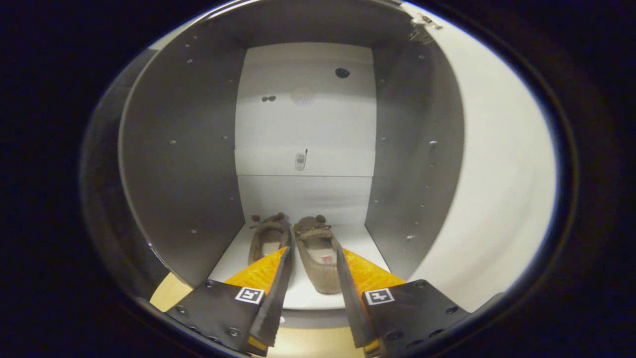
Camera-to-pixel (428, 221) range (millimeters)? Answer in JSON.
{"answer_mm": 159}
Under 600 millimeters from the camera, pixel (384, 211)? Answer in JSON.
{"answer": true}
depth from camera for pixel (365, 271)
I need it in millimeters. Answer in JSON.
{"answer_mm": 93}
